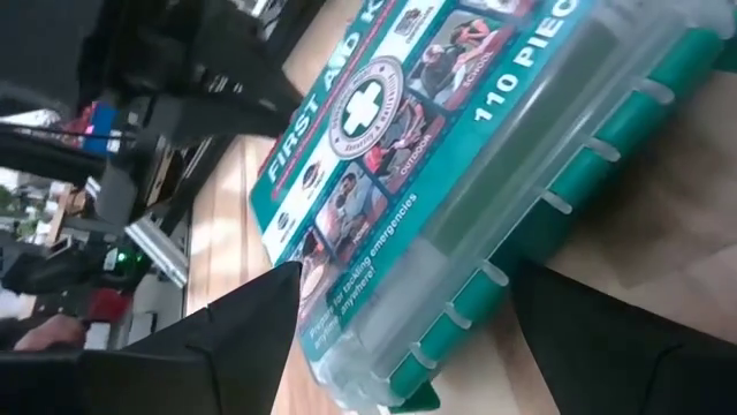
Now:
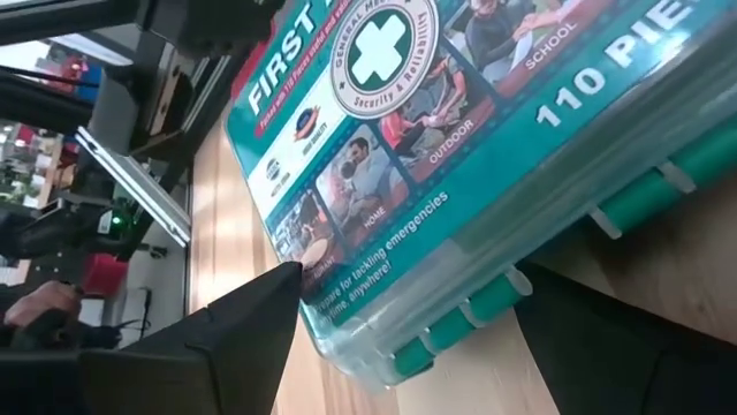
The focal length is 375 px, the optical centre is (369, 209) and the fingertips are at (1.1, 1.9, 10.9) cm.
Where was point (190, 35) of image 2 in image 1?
[181, 136]
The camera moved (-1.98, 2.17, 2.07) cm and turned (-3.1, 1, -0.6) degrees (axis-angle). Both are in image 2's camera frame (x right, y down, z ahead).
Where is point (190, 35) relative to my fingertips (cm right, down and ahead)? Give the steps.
Match in image 1: (181, 136)
Lens distortion: small
Without the rotation = (181, 136) rotated by (3.1, -1, 0.6) degrees = (171, 112)
Parallax in y = 112 - 35 = 77 px
Pixels from centre = 112 - 209 = -97 px
Depth = (focal length * move down - pixels from centre * move ahead) / parallax = (375 * 2.17 - (-97) * 2.07) / 77 = (813.75 - (-200.79)) / 77 = 1014.54 / 77 = 13.2 cm
Right of the camera = (x - centre x) * depth / focal length = (190 - 369) * 13.2 / 375 = -6.3 cm
Down from the camera = (y - centre y) * depth / focal length = (35 - 209) * 13.2 / 375 = -6.1 cm
Offset = (right, down, depth) - fingertips = (-6.3, -6.1, 13.2) - (1.1, 1.9, 10.9) = (-7.4, -8.0, 2.3) cm
Between the fingers? no
